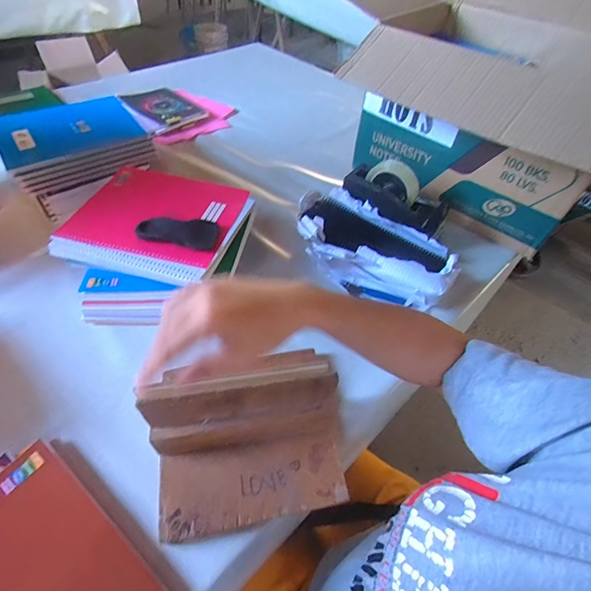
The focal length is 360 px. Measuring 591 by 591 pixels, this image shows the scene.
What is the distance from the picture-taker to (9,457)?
1.361 ft

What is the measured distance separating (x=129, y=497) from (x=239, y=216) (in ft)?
1.356

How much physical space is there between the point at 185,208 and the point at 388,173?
36.9 cm

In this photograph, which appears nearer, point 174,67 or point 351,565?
point 351,565

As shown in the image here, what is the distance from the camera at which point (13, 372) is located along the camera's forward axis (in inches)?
19.49

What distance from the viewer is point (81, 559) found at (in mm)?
380

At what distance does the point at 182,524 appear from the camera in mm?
379

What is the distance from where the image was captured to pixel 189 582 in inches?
14.11

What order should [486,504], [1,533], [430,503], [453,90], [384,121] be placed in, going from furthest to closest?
1. [384,121]
2. [453,90]
3. [1,533]
4. [430,503]
5. [486,504]

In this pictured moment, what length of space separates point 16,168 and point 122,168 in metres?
0.168

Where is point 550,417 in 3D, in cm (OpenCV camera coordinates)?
(17.6, 8.4, 24.6)

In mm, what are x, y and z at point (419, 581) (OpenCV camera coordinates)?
(89, 205, 255)

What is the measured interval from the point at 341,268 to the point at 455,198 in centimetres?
28.9

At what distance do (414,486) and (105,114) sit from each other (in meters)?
0.909

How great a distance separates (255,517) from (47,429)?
0.283m

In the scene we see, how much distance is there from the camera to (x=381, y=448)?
1214mm

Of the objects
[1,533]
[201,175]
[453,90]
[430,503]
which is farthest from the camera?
[201,175]

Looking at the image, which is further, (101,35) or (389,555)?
(101,35)

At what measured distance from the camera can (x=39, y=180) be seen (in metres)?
0.636

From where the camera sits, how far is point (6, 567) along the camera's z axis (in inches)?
14.23

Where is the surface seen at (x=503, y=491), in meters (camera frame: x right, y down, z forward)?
(0.150, 0.142, 0.257)

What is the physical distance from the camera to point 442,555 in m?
0.250
